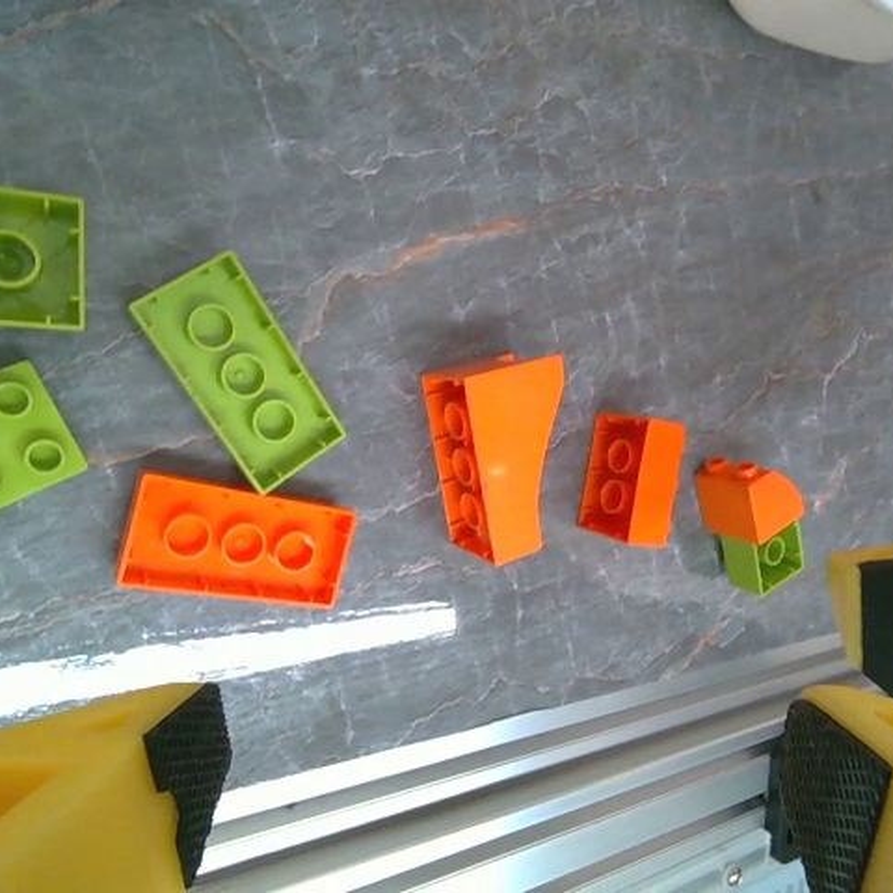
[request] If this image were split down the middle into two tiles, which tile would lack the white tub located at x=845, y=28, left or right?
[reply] Left
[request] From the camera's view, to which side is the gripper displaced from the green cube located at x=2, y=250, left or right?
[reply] Right
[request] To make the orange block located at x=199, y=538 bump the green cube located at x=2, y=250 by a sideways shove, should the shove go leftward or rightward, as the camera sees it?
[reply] Leftward
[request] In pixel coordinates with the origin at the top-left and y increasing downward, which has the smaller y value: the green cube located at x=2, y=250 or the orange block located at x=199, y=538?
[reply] The green cube
